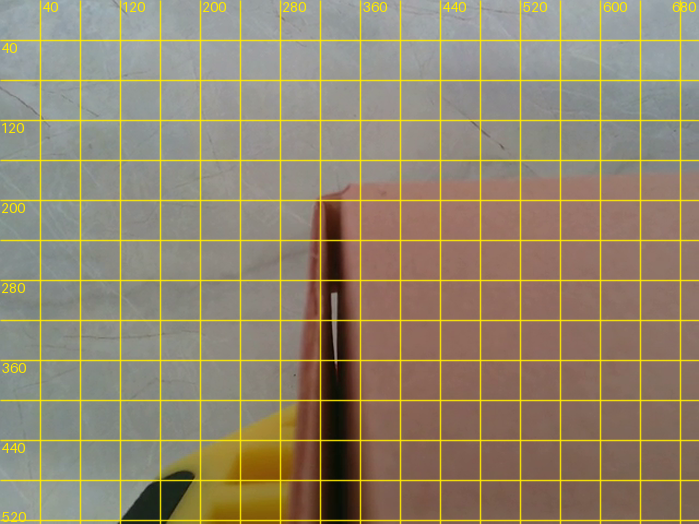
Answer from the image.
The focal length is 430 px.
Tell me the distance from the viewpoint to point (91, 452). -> 12.9 centimeters.
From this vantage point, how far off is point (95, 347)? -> 13.7 centimeters.
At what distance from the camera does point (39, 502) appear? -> 12.5 centimeters.
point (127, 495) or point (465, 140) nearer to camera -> Point (127, 495).
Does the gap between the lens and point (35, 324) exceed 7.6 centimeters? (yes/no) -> Yes.
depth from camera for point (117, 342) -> 13.8 centimeters.
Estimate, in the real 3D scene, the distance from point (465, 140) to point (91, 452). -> 16.6 centimeters.
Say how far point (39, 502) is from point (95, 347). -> 4.6 centimeters.
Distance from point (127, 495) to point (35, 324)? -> 6.2 centimeters.
